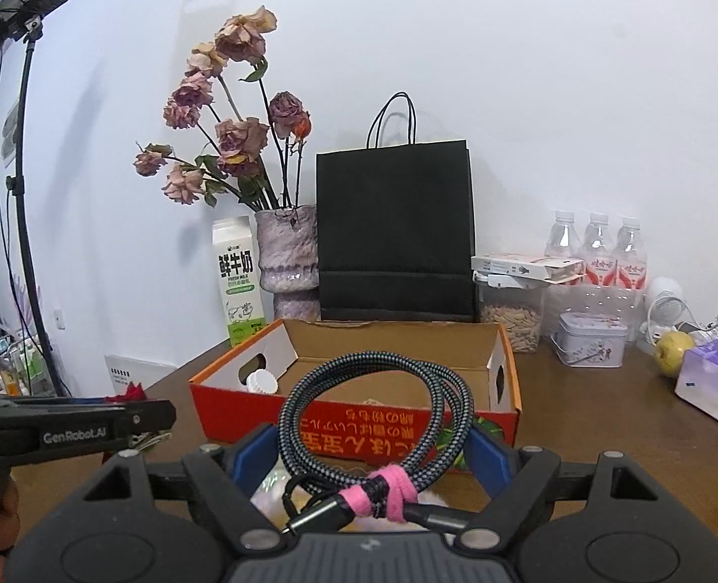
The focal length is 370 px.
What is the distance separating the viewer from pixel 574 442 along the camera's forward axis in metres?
0.313

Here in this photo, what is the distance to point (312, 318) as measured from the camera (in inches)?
26.48

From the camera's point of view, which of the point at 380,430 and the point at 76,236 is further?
the point at 76,236

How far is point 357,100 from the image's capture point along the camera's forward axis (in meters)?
0.642

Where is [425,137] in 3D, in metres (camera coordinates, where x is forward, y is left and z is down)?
(0.620, -0.115, -0.277)

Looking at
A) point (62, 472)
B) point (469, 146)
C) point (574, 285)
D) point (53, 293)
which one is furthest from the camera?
point (53, 293)

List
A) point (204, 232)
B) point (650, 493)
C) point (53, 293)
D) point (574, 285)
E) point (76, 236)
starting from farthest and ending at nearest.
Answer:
point (53, 293), point (76, 236), point (204, 232), point (574, 285), point (650, 493)

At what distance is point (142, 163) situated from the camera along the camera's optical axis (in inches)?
23.70

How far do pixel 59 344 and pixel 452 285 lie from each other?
66.69 inches

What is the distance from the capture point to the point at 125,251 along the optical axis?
3.151 feet

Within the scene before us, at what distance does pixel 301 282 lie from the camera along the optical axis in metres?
0.638

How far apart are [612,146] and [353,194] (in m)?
0.458

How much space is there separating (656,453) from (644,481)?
13.12 inches

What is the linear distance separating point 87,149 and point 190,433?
43.96 inches

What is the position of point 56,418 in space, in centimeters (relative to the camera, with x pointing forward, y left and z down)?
(11.0, 12.6, 4.6)

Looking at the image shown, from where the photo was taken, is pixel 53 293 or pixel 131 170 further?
pixel 53 293

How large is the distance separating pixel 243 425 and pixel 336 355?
0.225 m

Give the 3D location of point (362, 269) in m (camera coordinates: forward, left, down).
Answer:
(0.602, -0.006, -0.036)

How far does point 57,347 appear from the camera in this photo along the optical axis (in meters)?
1.299

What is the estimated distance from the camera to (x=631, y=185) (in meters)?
0.503

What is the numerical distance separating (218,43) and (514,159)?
0.490m

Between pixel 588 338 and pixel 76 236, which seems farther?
pixel 76 236

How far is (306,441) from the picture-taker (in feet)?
1.089
